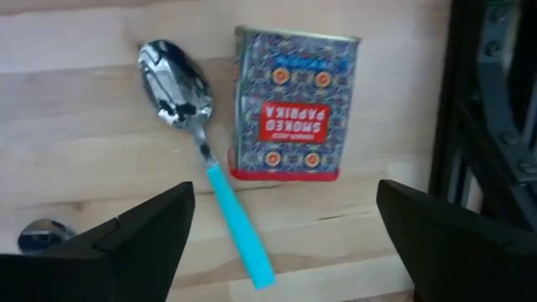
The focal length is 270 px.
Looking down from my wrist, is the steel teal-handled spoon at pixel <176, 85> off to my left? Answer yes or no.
Yes
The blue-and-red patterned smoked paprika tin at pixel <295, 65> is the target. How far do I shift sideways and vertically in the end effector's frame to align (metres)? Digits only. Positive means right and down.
0.004, -0.047
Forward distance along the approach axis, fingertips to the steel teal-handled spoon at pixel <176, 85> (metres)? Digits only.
0.070
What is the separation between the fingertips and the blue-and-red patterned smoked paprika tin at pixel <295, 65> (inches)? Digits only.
2.7
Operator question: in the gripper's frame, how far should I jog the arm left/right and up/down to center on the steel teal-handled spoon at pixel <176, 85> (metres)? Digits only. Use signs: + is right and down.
-0.065, -0.035
